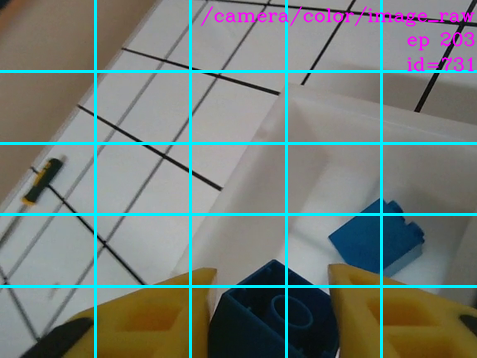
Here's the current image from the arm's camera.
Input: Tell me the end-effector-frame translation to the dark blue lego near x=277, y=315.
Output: Right 0 centimetres; down 0 centimetres; back 1 centimetre
